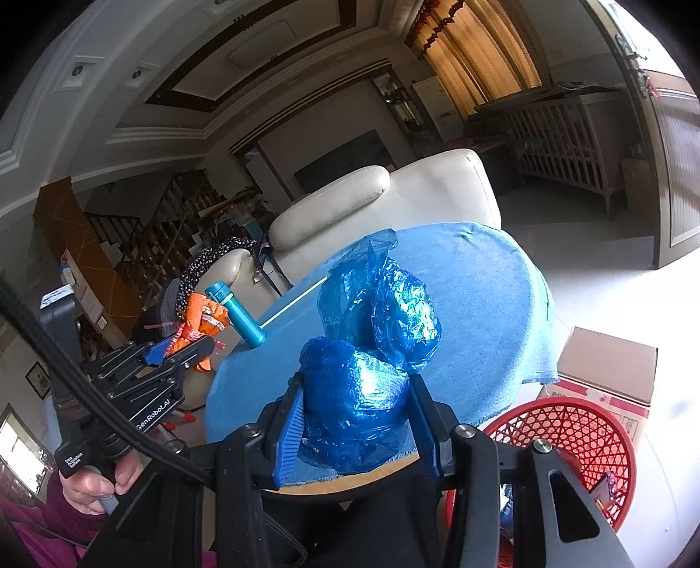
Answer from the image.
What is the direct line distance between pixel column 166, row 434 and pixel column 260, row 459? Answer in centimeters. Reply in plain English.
It comes to 229.2 centimeters.
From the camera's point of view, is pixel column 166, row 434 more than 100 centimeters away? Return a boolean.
True
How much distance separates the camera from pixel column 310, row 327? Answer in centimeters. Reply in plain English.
Approximately 67.7 centimeters.
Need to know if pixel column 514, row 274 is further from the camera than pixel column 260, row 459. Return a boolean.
True
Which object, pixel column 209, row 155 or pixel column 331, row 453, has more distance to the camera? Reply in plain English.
Pixel column 209, row 155 is the more distant one.
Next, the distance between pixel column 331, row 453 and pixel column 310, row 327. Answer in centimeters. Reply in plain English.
Approximately 58.6 centimeters.
